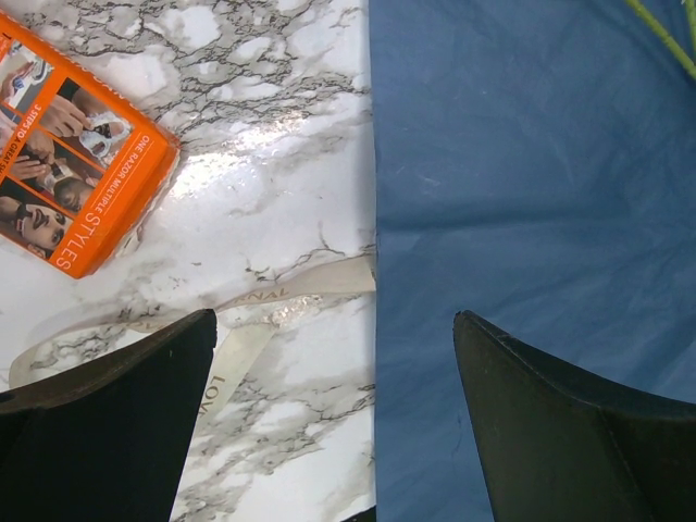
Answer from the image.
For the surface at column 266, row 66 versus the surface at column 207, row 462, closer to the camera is the surface at column 266, row 66.
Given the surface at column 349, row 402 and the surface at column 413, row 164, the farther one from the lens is the surface at column 349, row 402.
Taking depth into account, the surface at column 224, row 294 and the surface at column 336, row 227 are 0.087 m apart.
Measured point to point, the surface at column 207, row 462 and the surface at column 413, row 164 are 0.263 m apart.
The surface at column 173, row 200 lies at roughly 0.264 m from the camera.
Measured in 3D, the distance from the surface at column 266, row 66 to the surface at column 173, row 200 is 0.099 m.
